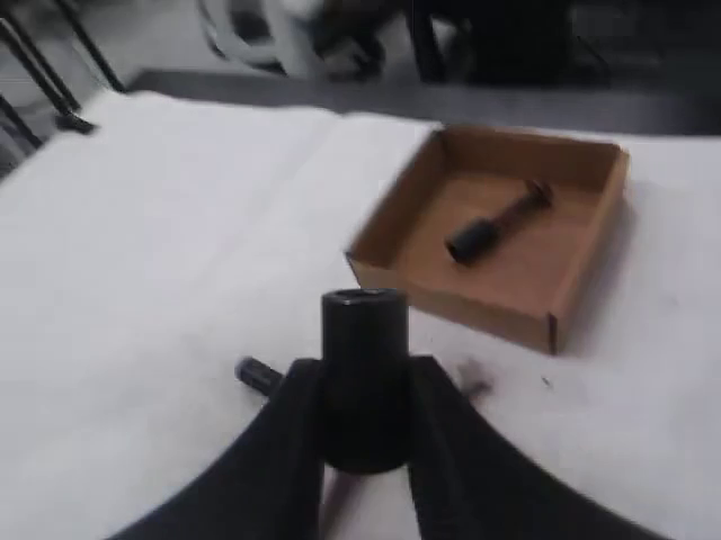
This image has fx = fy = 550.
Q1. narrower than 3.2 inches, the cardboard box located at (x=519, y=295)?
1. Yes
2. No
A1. 2

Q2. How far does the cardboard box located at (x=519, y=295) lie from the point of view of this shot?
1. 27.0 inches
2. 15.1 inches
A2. 2

